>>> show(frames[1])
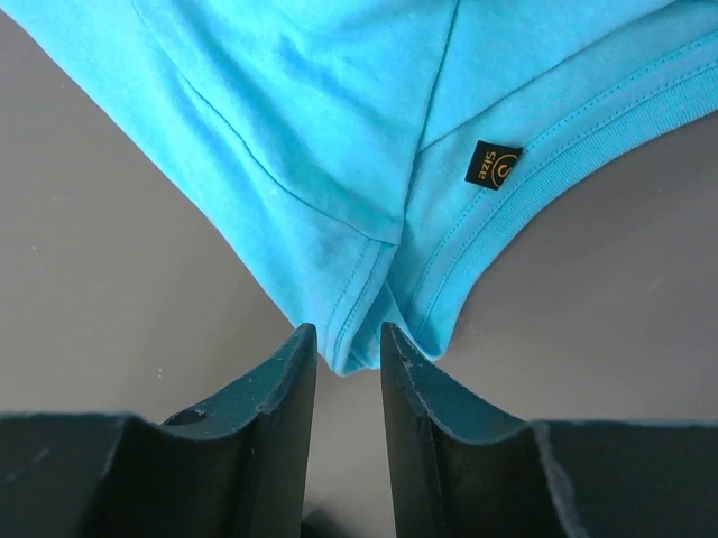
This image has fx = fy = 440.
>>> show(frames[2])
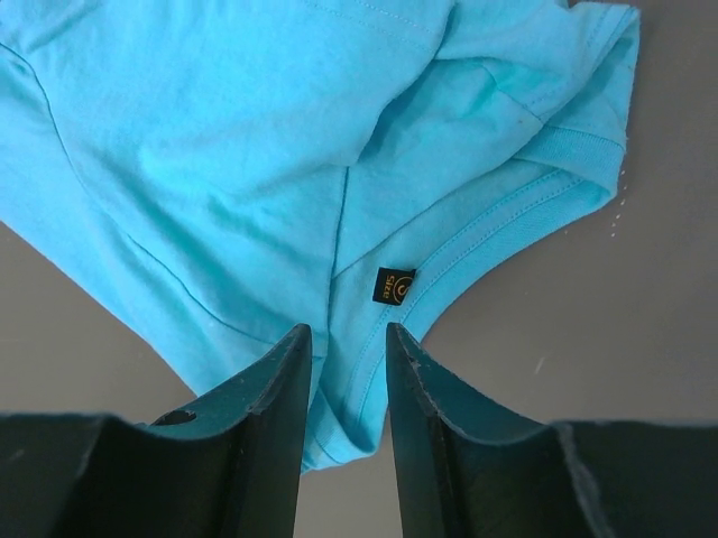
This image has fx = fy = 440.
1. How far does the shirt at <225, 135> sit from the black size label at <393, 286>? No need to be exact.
Roughly 10 centimetres in a straight line.
